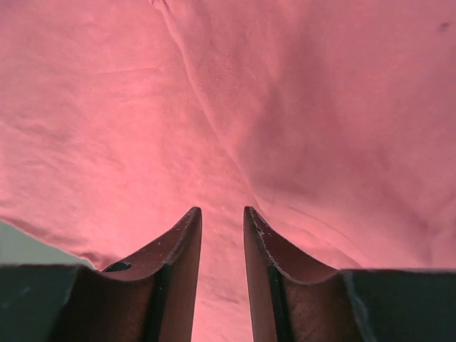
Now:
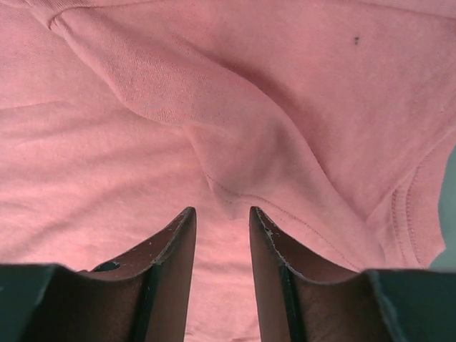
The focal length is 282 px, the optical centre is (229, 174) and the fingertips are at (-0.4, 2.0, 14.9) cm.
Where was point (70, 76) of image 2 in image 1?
[163, 47]
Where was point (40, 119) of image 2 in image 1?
[136, 83]
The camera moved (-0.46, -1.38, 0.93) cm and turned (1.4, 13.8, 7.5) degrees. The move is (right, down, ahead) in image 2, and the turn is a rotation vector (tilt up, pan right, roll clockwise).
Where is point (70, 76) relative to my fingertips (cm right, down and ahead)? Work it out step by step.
Same point in image 1: (163, 47)
Lens distortion: small
Without the rotation = (163, 47) rotated by (-1.4, -13.8, -7.5) degrees = (69, 58)
Disparity in y = 58 - 76 = -18 px
Pixels from centre = 58 - 174 = -116 px
Depth = (focal length · move down - pixels from centre · move ahead) / disparity = (282 · (-1.38) - (-116) · 0.93) / (-18) = (-389.16 - (-107.88)) / (-18) = -281.28 / (-18) = 15.6 cm
Right of the camera = (x - centre x) · depth / focal length = (70 - 229) · 15.6 / 282 = -8.8 cm
Down from the camera = (y - centre y) · depth / focal length = (76 - 174) · 15.6 / 282 = -5.4 cm
Offset = (right, down, depth) - fingertips = (-8.8, -5.4, 15.6) - (-0.4, 2.0, 14.9) = (-8.4, -7.4, 0.7) cm
Between the fingers? no
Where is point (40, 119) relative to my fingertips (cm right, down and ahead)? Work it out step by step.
Same point in image 1: (136, 83)
Lens distortion: small
Without the rotation = (136, 83) rotated by (-1.4, -13.8, -7.5) degrees = (41, 99)
Disparity in y = 99 - 119 = -20 px
Pixels from centre = 99 - 174 = -75 px
Depth = (focal length · move down - pixels from centre · move ahead) / disparity = (282 · (-1.38) - (-75) · 0.93) / (-20) = (-389.16 - (-69.75)) / (-20) = -319.41 / (-20) = 16.0 cm
Right of the camera ≈ -10.9 cm
Down from the camera ≈ -3.2 cm
Offset = (right, down, depth) - fingertips = (-10.9, -3.2, 16.0) - (-0.4, 2.0, 14.9) = (-10.5, -5.2, 1.1) cm
Between the fingers? no
